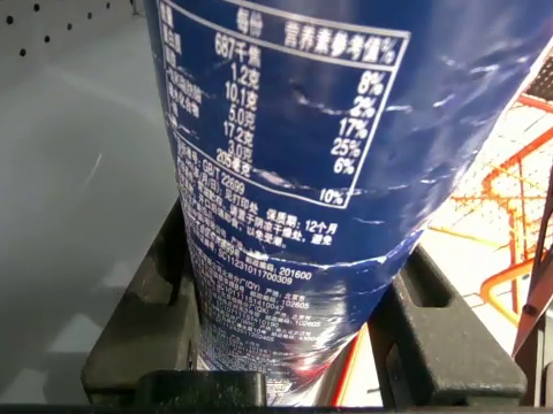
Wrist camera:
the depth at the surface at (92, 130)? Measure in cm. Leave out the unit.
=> 23.2
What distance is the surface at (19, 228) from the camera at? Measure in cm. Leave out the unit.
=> 18.2
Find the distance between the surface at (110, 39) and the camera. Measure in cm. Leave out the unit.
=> 29.6
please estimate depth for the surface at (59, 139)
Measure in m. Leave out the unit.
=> 0.222
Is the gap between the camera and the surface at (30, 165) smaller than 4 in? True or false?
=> False.
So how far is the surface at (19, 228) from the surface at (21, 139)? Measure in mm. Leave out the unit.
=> 66
